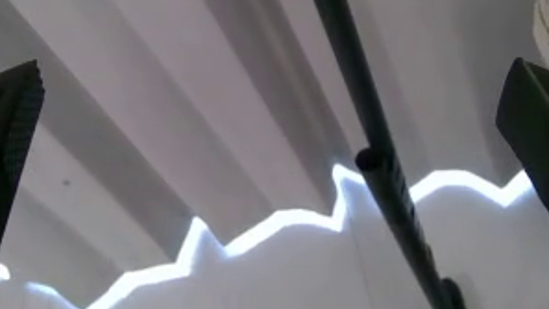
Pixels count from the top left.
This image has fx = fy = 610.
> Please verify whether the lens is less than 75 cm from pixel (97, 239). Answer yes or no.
no
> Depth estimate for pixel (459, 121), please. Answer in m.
1.085 m
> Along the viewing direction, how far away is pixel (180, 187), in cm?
113.4 cm
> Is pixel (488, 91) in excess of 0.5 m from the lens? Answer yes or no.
yes
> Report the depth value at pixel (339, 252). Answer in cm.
126.7 cm
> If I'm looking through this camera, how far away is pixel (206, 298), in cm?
129.8 cm
